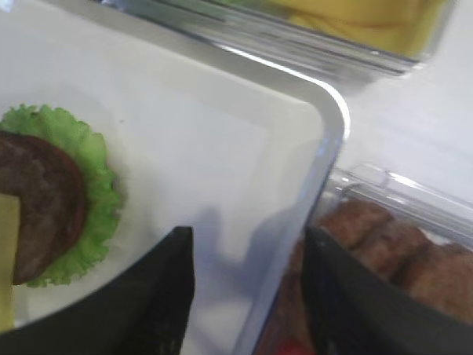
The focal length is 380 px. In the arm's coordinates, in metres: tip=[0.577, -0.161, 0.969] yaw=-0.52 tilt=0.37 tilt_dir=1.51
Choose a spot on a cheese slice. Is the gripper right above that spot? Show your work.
Cheese slice: pixel (7, 204)
Spot straight below the gripper: (281, 216)
Offset right in the picture ≈ -0.157 m
Offset up in the picture ≈ 0.010 m
Picture right, in the arm's axes = (cos(yaw), sin(yaw)) = (cos(-0.52), sin(-0.52)) = (0.868, -0.497)
Picture up, in the arm's axes = (-sin(yaw), cos(yaw)) = (0.497, 0.868)
Move = offset right * picture right + offset up * picture up = -0.157 * (0.868, -0.497) + 0.010 * (0.497, 0.868) = (-0.131, 0.087) m
Goal = tip + move = (0.577, -0.161) + (-0.131, 0.087) = (0.446, -0.074) m
Length of the move = sqrt((-0.131)^2 + 0.087^2) = 0.157 m
Lined up (within 0.02 m)? 0.157 >= 0.02, so no
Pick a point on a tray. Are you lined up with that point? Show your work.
Tray: pixel (223, 140)
Spot straight below the gripper: (281, 216)
Offset right in the picture ≈ -0.039 m
Offset up in the picture ≈ 0.050 m
Picture right, in the arm's axes = (cos(yaw), sin(yaw)) = (cos(-0.52), sin(-0.52)) = (0.868, -0.497)
Picture up, in the arm's axes = (-sin(yaw), cos(yaw)) = (0.497, 0.868)
Move = offset right * picture right + offset up * picture up = -0.039 * (0.868, -0.497) + 0.050 * (0.497, 0.868) = (-0.009, 0.063) m
Goal = tip + move = (0.577, -0.161) + (-0.009, 0.063) = (0.568, -0.098) m
Length of the move = sqrt((-0.009)^2 + 0.063^2) = 0.064 m
Lined up (within 0.02 m)? 0.064 >= 0.02, so no
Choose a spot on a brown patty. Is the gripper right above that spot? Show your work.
Brown patty: pixel (31, 173)
Spot straight below the gripper: (281, 216)
Offset right in the picture ≈ -0.142 m
Offset up in the picture ≈ 0.029 m
Picture right, in the arm's axes = (cos(yaw), sin(yaw)) = (cos(-0.52), sin(-0.52)) = (0.868, -0.497)
Picture up, in the arm's axes = (-sin(yaw), cos(yaw)) = (0.497, 0.868)
Move = offset right * picture right + offset up * picture up = -0.142 * (0.868, -0.497) + 0.029 * (0.497, 0.868) = (-0.109, 0.096) m
Goal = tip + move = (0.577, -0.161) + (-0.109, 0.096) = (0.468, -0.065) m
Length of the move = sqrt((-0.109)^2 + 0.096^2) = 0.145 m
Lined up (within 0.02 m)? 0.145 >= 0.02, so no
